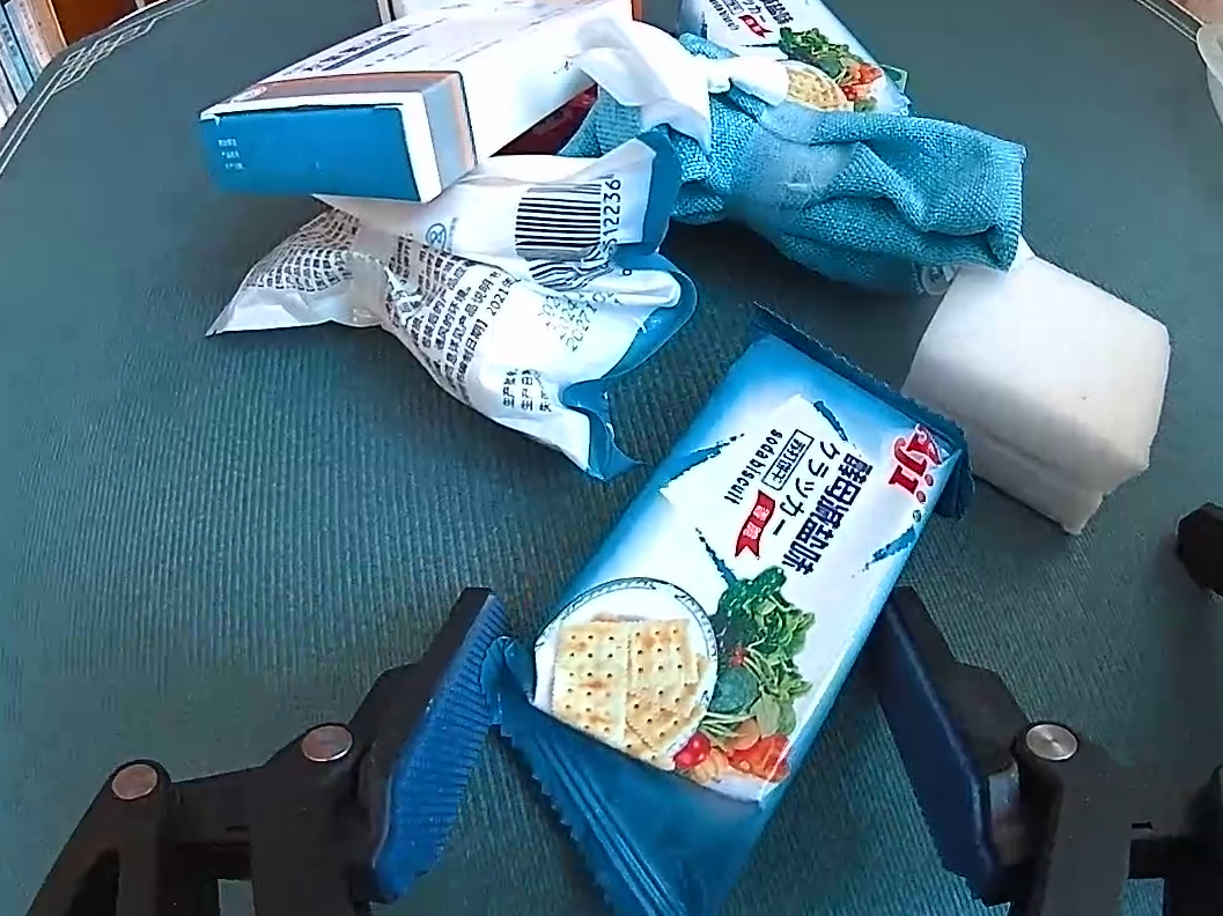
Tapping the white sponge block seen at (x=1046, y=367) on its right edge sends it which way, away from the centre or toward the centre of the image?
toward the centre

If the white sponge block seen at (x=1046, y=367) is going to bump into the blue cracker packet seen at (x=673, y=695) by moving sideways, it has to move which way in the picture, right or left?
left

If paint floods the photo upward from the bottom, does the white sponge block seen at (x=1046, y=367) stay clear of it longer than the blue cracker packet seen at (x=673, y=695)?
yes

